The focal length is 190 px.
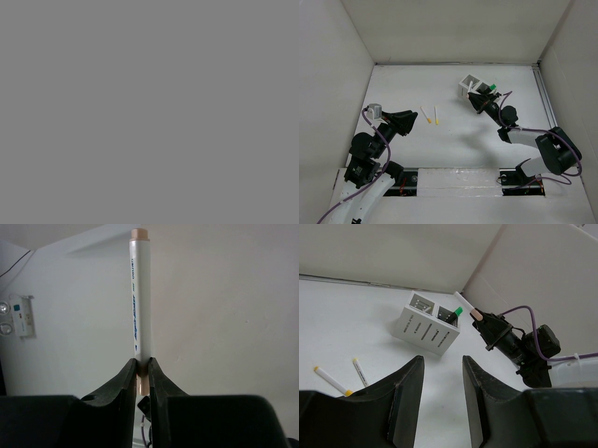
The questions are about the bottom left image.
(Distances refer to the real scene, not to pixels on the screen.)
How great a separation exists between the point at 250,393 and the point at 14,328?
118.3cm

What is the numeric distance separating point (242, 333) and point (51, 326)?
35.67 inches

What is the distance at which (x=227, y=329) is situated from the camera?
700 millimetres

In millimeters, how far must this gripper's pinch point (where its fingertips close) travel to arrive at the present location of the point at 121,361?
705

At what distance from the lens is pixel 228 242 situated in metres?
0.66

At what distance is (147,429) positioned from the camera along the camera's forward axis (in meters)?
0.74

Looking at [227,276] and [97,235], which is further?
[97,235]

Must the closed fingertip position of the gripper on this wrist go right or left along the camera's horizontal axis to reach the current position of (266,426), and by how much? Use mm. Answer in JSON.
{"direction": "right", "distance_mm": 24}

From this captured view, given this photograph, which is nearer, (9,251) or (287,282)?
(287,282)

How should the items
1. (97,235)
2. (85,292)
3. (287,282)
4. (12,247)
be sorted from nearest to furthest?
1. (287,282)
2. (97,235)
3. (85,292)
4. (12,247)

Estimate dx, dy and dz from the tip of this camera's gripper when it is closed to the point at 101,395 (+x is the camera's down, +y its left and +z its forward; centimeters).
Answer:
(0.4, 1.4, -7.5)

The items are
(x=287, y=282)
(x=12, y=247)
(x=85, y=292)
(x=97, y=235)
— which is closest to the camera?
(x=287, y=282)

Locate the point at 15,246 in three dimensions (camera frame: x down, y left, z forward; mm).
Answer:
(-468, 696, 940)

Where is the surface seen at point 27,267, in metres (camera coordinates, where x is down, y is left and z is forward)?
(-0.367, 0.640, 0.952)

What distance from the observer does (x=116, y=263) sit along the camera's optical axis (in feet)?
2.54

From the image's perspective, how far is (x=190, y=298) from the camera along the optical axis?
740 millimetres

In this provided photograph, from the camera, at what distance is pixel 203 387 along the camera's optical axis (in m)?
0.77

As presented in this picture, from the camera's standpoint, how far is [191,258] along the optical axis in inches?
28.26

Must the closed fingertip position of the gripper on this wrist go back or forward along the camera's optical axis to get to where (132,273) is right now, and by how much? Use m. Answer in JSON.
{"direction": "back", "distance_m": 0.024}

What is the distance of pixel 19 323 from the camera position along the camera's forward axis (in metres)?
0.94

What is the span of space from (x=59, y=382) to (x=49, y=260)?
638mm

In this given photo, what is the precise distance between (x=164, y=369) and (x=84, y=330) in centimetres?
42.1

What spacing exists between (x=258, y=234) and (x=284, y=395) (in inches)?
22.46

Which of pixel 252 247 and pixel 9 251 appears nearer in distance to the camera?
pixel 252 247

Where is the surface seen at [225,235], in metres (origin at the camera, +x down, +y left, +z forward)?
(-0.367, -0.271, 0.660)

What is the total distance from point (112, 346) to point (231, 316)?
20.33 inches

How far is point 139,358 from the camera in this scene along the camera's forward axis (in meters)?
0.13
